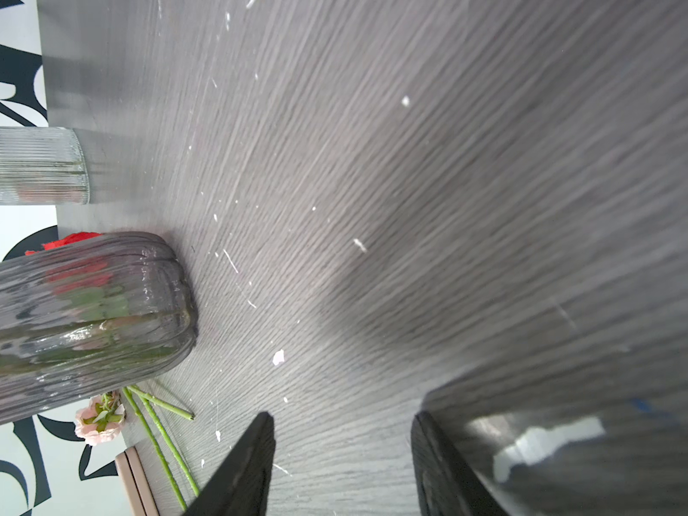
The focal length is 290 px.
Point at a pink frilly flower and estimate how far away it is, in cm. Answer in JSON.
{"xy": [100, 420], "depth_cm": 52.3}
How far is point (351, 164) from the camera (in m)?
0.093
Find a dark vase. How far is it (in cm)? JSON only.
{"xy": [72, 321], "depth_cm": 16.2}
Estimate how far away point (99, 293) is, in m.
0.174
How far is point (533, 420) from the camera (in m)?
0.072
